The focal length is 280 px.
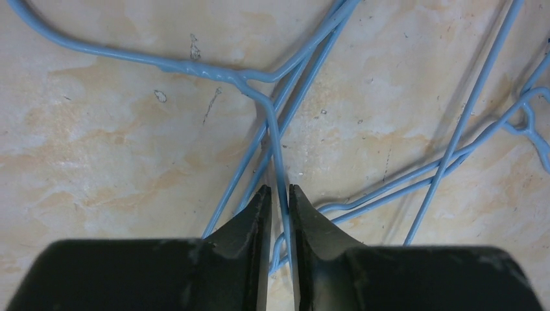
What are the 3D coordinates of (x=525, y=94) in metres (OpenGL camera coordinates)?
(0.148, 0.037, -0.167)

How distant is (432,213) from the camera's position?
0.188m

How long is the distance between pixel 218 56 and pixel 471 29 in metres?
0.132

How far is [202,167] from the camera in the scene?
0.458 ft

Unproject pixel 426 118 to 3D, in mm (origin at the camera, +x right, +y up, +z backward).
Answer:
(84, 21, -159)

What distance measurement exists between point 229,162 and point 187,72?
0.047 meters

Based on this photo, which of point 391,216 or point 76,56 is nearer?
point 76,56

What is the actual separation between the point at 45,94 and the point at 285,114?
0.102 metres

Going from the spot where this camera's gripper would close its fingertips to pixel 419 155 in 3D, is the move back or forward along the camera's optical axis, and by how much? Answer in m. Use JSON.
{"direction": "forward", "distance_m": 0.019}

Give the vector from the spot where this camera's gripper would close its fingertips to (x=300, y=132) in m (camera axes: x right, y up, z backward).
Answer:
(0.011, 0.031, 0.004)

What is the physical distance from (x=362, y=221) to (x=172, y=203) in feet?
0.372

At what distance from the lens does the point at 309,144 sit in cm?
14.8

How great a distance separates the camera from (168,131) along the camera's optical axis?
0.426 ft

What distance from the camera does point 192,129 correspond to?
13.2 cm

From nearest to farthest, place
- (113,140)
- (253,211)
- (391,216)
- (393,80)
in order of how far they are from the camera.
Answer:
(253,211) → (113,140) → (393,80) → (391,216)

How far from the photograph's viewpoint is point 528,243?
0.225 metres

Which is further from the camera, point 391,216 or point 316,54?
point 391,216

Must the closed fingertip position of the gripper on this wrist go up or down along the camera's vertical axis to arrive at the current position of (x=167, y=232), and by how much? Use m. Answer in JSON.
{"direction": "down", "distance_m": 0.021}

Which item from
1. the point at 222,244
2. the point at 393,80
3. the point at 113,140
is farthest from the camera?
the point at 393,80

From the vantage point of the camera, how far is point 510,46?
0.155 meters

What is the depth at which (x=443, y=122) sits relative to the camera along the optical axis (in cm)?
16.3

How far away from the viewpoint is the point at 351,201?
16.9 centimetres

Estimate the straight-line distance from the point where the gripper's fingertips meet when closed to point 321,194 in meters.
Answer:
0.027

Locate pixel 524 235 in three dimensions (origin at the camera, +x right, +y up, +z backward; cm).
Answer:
(19.4, -6.4, -22.0)

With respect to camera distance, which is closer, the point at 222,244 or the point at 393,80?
the point at 222,244

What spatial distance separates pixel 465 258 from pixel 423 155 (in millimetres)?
152

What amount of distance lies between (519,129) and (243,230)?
0.631ft
